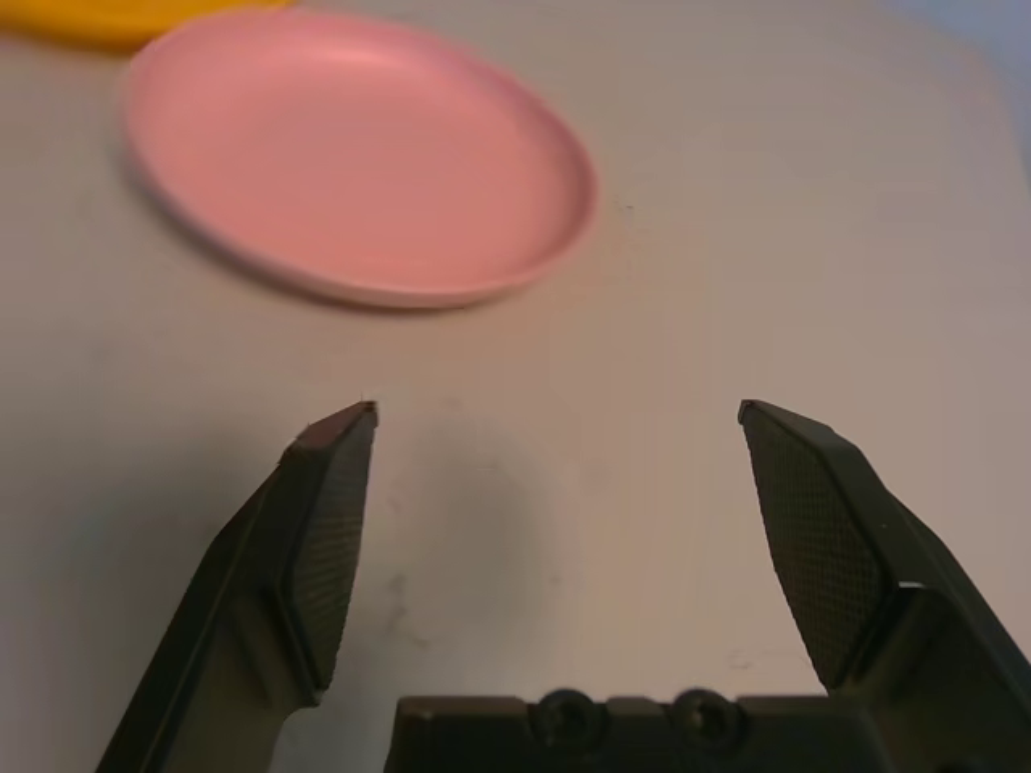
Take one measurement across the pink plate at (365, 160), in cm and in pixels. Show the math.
Actual span ~ 19.5 cm
Endpoints: (123, 120), (595, 199)
Apparent span = sqrt((595 - 123)**2 + (199 - 120)**2) = 479 px
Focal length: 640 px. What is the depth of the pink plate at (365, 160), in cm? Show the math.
Distance = focal length * actual span / apparent span = 640 * 19.5 / 479 = 26.1 cm
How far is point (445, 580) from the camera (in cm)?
19.1
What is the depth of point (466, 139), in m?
0.324
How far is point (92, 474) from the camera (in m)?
0.178
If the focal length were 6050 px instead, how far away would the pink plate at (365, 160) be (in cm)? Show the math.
Distance = focal length * actual span / apparent span = 6050 * 19.5 / 479 = 246.3 cm
